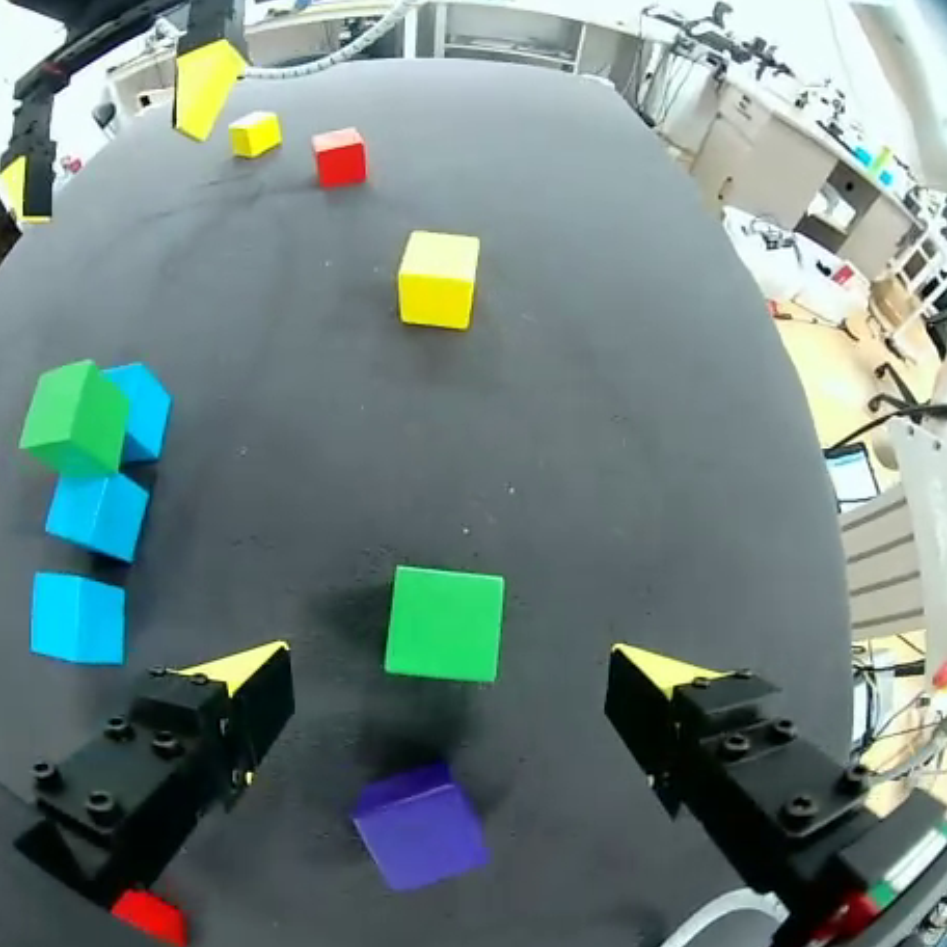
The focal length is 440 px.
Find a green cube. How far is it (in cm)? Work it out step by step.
Location: (443, 636)
Edge pixels: (391, 619), (498, 630)
Size in pixels = √((498 − 391)² + (630 − 619)²) = 108 px
True size ≈ 2.9 cm
Depth = focal length × true size / size in pixels = 440 × 2.9 / 108 = 11.8 cm
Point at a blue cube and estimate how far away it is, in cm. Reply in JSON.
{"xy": [98, 513], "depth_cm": 11.9}
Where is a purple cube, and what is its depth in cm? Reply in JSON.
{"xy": [420, 829], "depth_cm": 9.3}
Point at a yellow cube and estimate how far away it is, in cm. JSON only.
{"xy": [439, 264], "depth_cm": 15.9}
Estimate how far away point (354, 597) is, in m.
0.144
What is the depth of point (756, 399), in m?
0.185
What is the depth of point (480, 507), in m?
0.158
